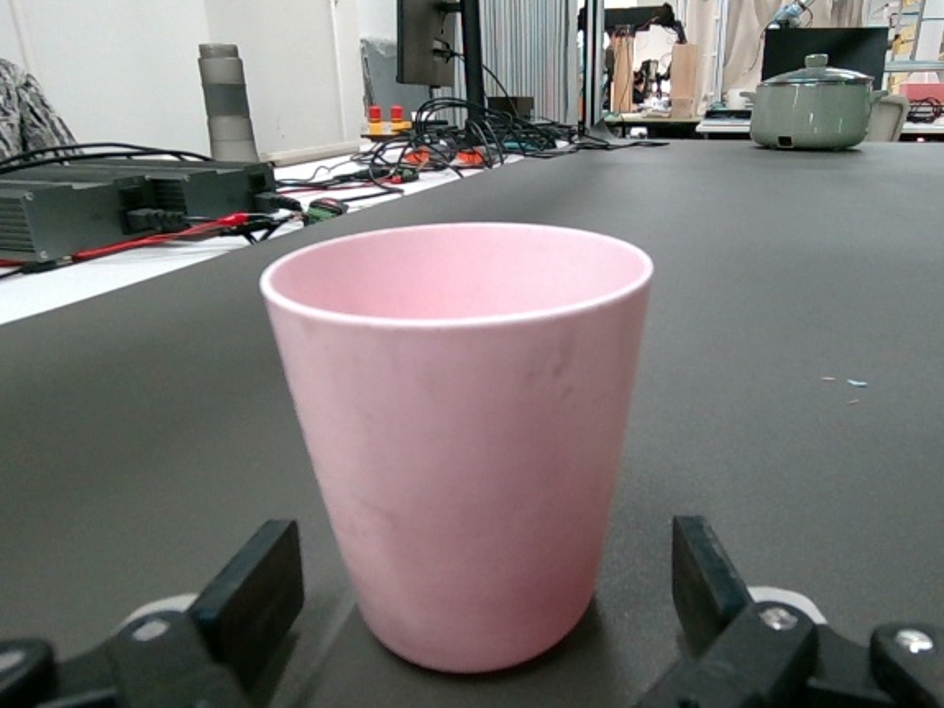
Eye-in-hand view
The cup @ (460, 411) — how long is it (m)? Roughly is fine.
Probably 0.10 meters.

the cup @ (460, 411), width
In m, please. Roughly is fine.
That'd be about 0.06 meters.

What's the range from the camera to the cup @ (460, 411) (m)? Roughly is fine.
Estimated at 0.10 meters.

